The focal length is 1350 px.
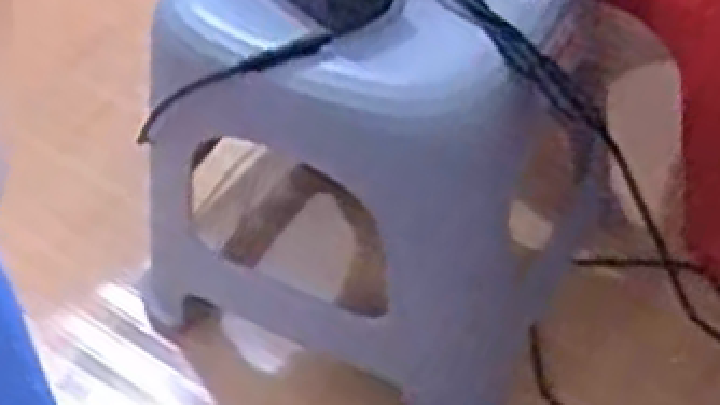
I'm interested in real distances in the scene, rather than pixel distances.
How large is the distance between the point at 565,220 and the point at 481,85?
0.969 ft

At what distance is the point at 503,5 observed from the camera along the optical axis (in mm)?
883

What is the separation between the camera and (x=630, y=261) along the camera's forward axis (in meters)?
1.12

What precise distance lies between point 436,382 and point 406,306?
65 mm

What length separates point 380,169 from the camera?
881 millimetres

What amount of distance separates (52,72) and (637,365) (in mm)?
629

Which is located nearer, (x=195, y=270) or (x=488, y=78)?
(x=488, y=78)

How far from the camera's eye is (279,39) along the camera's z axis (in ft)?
2.84

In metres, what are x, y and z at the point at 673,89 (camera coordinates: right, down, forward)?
(0.247, -0.089, 1.058)

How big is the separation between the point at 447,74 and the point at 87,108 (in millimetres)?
525

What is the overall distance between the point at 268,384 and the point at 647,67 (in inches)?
15.24

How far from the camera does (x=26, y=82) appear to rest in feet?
4.30

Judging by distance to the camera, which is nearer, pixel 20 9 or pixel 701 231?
pixel 701 231

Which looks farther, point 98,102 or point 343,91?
point 98,102

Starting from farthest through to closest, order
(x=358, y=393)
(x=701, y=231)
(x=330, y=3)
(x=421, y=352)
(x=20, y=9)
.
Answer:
(x=20, y=9), (x=701, y=231), (x=358, y=393), (x=421, y=352), (x=330, y=3)

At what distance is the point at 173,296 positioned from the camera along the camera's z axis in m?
1.06

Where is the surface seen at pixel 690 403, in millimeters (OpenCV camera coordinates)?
(249, 151, 1025)

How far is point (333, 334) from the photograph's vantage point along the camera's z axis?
96.3 centimetres

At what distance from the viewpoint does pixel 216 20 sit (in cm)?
88.5

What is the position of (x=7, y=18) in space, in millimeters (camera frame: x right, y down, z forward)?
(-353, -185, 1356)

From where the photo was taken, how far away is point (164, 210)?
1.00 metres

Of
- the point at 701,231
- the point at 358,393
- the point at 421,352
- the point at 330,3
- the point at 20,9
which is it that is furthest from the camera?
the point at 20,9

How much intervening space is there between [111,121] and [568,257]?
1.457 ft
